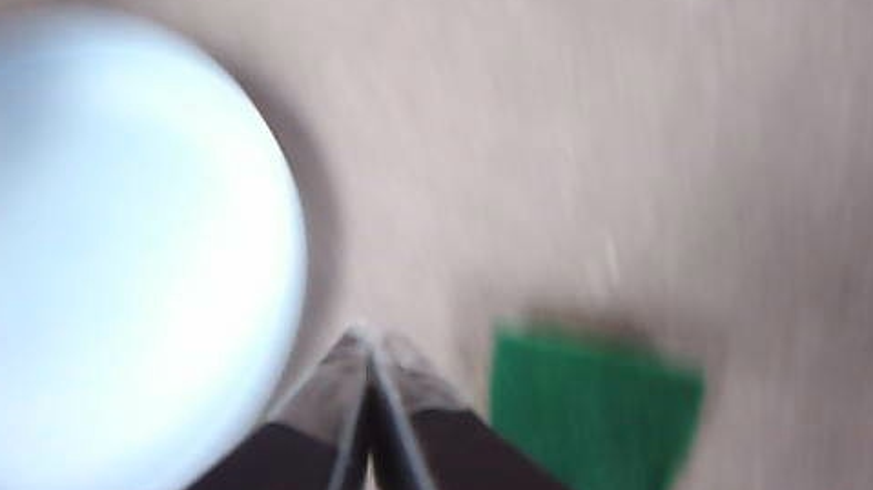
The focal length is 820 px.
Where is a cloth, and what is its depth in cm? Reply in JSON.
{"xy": [595, 410], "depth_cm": 25.7}
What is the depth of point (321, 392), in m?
0.104
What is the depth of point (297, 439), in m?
0.092
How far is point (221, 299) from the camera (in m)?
0.318
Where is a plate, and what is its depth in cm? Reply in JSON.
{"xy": [46, 263], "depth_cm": 33.4}
